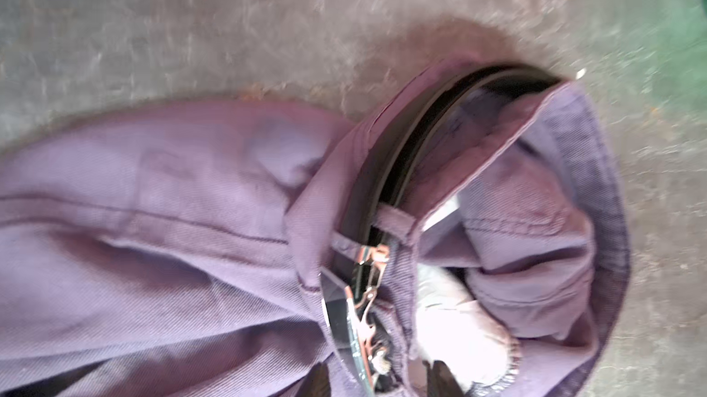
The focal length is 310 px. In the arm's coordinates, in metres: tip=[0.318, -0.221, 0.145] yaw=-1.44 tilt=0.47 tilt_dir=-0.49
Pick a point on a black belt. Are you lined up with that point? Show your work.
Black belt: at (353, 279)
Going straight down, the gripper lands at: (344, 299)
Error right in the picture ≈ 0.005 m
Error up in the picture ≈ 0.009 m
Picture right, in the arm's axes = (cos(yaw), sin(yaw)) = (cos(-1.44), sin(-1.44)) = (0.130, -0.991)
Picture up, in the arm's axes = (-sin(yaw), cos(yaw)) = (0.991, 0.130)
Move = error right × picture right + error up × picture up = 0.005 × (0.130, -0.991) + 0.009 × (0.991, 0.130) = (0.010, -0.004) m
Target = tip + move = (0.318, -0.221) + (0.010, -0.004) = (0.328, -0.225) m
Length of the move = √(0.010² + (-0.004)²) = 0.011 m
Lined up (within 0.02 m)? 0.011 < 0.02, so yes
